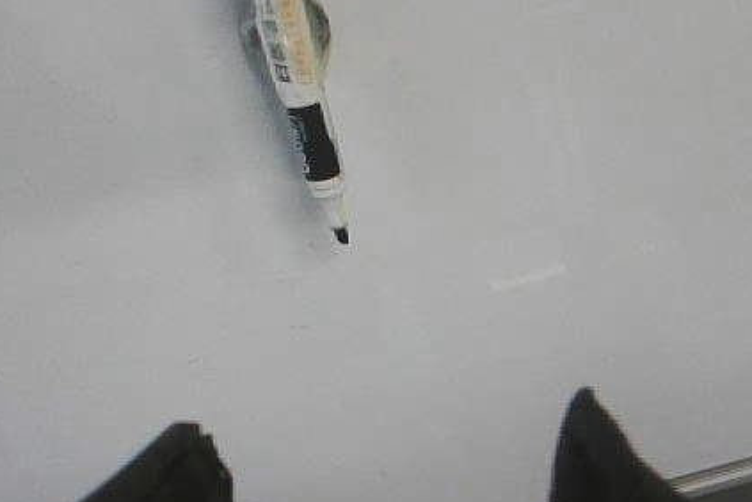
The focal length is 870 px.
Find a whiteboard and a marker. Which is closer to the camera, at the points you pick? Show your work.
Whiteboard: pixel (646, 134), depth ≈ 36.5 cm
Marker: pixel (274, 0), depth ≈ 28.5 cm
Comparison: 28.5 < 36.5
Closer: marker
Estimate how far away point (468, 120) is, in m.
0.35
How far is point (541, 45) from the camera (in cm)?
33.5
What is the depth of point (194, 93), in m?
0.32
